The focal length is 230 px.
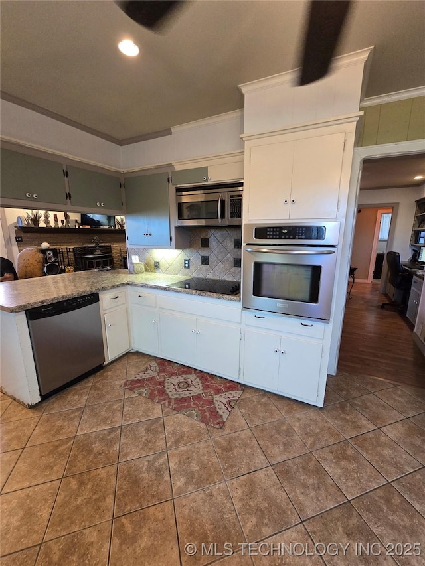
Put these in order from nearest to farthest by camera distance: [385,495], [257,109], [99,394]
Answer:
[385,495] → [257,109] → [99,394]

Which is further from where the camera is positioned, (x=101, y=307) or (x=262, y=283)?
(x=101, y=307)

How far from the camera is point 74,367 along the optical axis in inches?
89.5

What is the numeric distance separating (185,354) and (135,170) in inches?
90.8

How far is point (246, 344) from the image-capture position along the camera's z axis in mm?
2170

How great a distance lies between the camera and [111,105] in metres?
2.12

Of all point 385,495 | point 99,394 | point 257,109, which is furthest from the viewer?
point 99,394

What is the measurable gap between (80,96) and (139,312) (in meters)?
2.13

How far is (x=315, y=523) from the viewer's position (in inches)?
48.6

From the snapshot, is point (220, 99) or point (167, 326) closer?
point (220, 99)

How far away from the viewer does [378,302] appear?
17.4 feet

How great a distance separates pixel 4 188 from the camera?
79.1 inches

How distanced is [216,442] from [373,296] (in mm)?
5756

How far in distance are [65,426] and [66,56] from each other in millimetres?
2689

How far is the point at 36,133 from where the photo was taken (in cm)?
221

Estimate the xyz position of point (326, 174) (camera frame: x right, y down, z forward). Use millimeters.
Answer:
(819, -783, 1651)

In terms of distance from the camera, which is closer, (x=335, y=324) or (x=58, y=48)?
(x=58, y=48)

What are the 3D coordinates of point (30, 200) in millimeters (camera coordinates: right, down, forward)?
(-1716, -784, 2170)

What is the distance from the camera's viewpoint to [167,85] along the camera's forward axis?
1829 millimetres

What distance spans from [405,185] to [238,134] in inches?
203

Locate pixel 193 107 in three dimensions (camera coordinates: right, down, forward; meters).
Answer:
(-0.18, -1.66, 2.17)

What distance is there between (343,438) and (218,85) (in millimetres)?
2916

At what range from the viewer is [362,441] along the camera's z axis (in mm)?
1714
